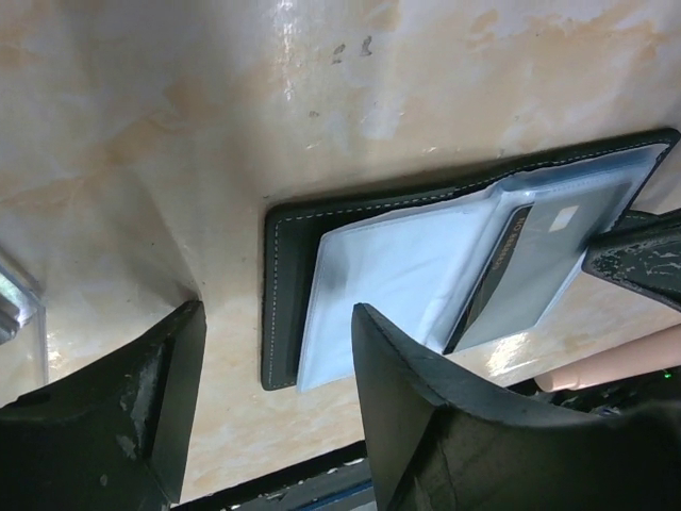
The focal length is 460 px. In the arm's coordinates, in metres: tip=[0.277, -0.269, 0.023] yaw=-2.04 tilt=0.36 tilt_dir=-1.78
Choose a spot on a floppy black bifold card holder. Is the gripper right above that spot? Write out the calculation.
Floppy black bifold card holder: at (302, 220)
Where the gripper would land: (269, 302)
Gap right in the image: about 0.010 m
Gap up in the image: about 0.034 m
Image right, in the arm's axes = (cos(yaw), sin(yaw)) = (cos(-2.04), sin(-2.04)) = (-0.452, -0.892)
Image up, in the arm's axes = (-sin(yaw), cos(yaw)) = (0.892, -0.452)
Move = gap right * image right + gap up * image up = 0.010 * (-0.452, -0.892) + 0.034 * (0.892, -0.452) = (0.026, -0.024) m
New position = tip + move = (0.277, -0.269) + (0.026, -0.024) = (0.303, -0.293) m
Length of the move = sqrt(0.026^2 + (-0.024)^2) = 0.035 m
Lined up (within 0.02 m)? 0.035 >= 0.02, so no
